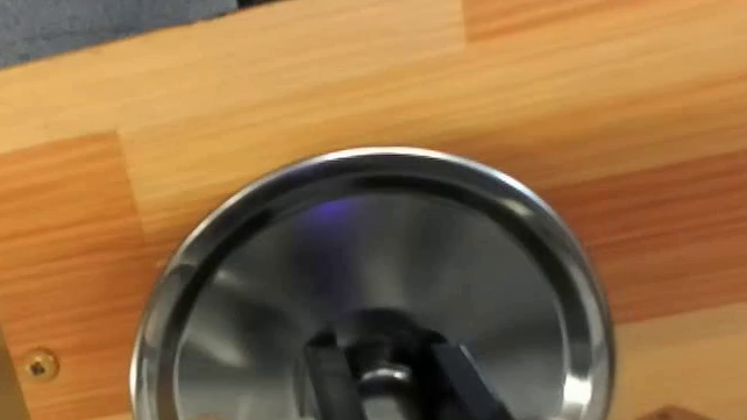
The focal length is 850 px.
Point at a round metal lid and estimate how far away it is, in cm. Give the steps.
Pixel: (406, 232)
Opposite edges: (149, 299), (602, 292)
Size in pixels = √((602 − 149)² + (299 − 292)²) = 453 px
Actual size ≈ 9.0 cm
Depth = focal length × actual size ÷ size in pixels = 850 × 9.0 ÷ 453 = 16.9 cm
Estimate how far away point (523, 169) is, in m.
0.168
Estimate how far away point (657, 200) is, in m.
0.168
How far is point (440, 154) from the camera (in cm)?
16.1
